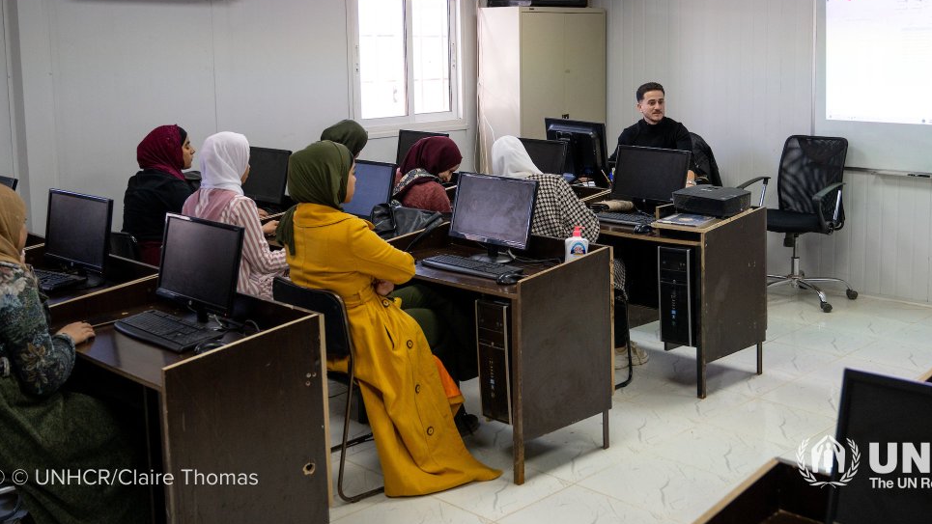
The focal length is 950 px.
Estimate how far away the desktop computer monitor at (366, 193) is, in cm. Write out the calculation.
Edges: (379, 161), (363, 218)
True span ≈ 32.4 cm
Span in the image = √((379 - 363)² + (218 - 161)²) = 59 px
Depth = focal length · true span / span in the image = 950 · 32.4 / 59 = 521.7 cm
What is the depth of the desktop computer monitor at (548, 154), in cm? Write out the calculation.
Edges: (521, 142), (569, 146)
True span ≈ 28.6 cm
Span in the image = √((569 - 521)² + (146 - 142)²) = 48 px
Depth = focal length · true span / span in the image = 950 · 28.6 / 48 = 566.0 cm
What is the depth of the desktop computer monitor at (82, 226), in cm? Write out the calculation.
Edges: (87, 194), (87, 271)
True span ≈ 32.4 cm
Span in the image = 271 - 194 = 77 px
Depth = focal length · true span / span in the image = 950 · 32.4 / 77 = 399.7 cm
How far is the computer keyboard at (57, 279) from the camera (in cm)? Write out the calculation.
Edges: (34, 273), (88, 279)
True span ≈ 22.5 cm
Span in the image = √((88 - 34)² + (279 - 273)²) = 54 px
Depth = focal length · true span / span in the image = 950 · 22.5 / 54 = 395.8 cm
